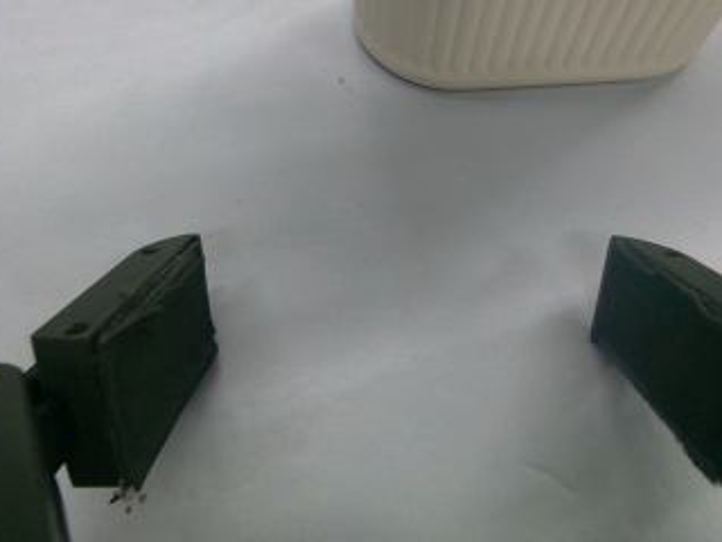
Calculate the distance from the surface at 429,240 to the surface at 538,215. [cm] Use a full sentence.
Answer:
The estimated distance from the surface at 538,215 to the surface at 429,240 is 3.3 cm.
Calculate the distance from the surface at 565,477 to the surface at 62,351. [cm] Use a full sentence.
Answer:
The estimated distance from the surface at 62,351 to the surface at 565,477 is 10.4 cm.
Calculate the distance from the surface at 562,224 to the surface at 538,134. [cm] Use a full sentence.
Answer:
The estimated distance from the surface at 538,134 to the surface at 562,224 is 3.4 cm.
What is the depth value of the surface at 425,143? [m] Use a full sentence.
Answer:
The surface at 425,143 sits 0.153 m from the camera.
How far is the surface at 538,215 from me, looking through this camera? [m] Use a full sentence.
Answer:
Looking through the camera, the surface at 538,215 is about 0.140 m away.
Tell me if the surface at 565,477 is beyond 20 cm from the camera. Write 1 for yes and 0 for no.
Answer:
0
